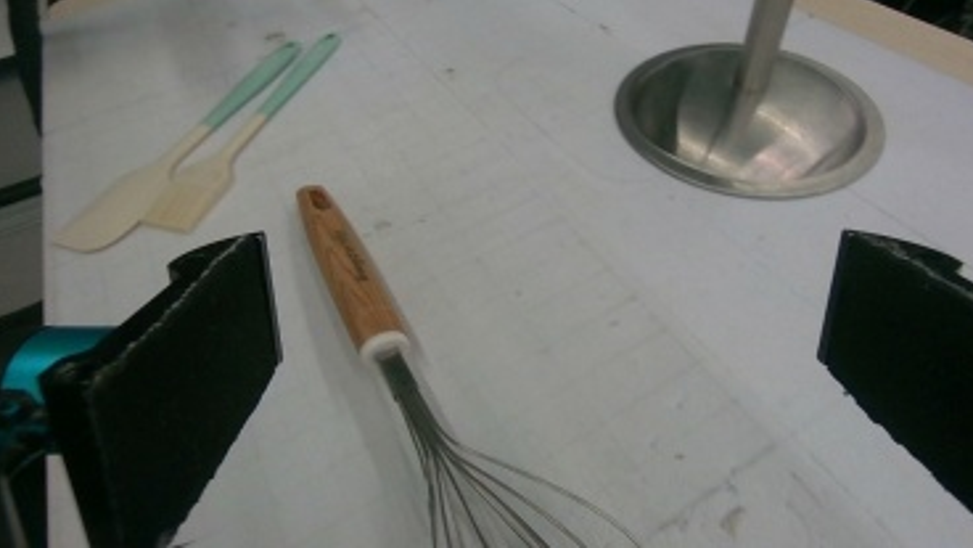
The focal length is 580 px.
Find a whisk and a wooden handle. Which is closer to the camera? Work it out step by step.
Whisk: at (495, 506), depth ≈ 19.9 cm
Wooden handle: at (352, 276), depth ≈ 24.6 cm
Comparison: 19.9 < 24.6
Answer: whisk
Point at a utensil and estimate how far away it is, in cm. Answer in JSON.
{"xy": [109, 215], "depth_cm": 31.9}
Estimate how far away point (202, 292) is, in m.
0.072
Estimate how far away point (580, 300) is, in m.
0.256
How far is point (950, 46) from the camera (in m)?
0.369
